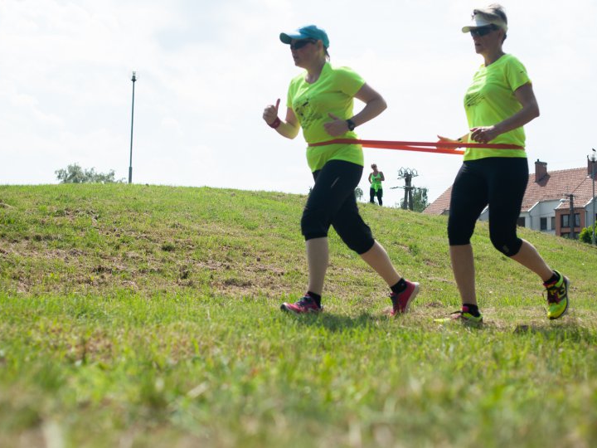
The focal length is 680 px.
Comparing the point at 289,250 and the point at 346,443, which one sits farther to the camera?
the point at 289,250

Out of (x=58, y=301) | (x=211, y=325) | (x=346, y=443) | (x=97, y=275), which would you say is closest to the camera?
(x=346, y=443)

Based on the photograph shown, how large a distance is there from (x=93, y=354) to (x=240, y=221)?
11511 mm

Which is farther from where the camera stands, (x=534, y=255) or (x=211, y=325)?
(x=534, y=255)

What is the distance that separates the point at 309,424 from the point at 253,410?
0.18 m

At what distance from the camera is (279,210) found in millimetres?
17105

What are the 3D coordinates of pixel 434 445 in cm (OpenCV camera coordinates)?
(31, 50, 152)

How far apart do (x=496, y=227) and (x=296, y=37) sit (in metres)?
2.19

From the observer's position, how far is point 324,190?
17.6ft

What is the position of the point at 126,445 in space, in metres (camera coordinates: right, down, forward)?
(-0.38, 0.49, 1.52)

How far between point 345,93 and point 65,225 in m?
6.84

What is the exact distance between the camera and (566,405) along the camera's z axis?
192 centimetres

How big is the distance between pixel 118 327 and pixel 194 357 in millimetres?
1116

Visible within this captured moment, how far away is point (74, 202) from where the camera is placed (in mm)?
13151

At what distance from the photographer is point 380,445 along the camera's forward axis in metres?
1.52

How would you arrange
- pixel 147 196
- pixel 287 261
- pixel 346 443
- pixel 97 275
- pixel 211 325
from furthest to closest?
1. pixel 147 196
2. pixel 287 261
3. pixel 97 275
4. pixel 211 325
5. pixel 346 443

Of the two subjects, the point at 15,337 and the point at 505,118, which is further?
the point at 505,118

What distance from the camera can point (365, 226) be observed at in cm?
578

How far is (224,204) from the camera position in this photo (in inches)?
648

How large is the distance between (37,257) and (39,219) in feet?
7.26

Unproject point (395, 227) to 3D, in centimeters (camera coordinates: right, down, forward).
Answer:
(263, 10, 1852)

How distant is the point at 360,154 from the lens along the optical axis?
18.3ft

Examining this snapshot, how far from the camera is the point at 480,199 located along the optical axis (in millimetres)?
5295
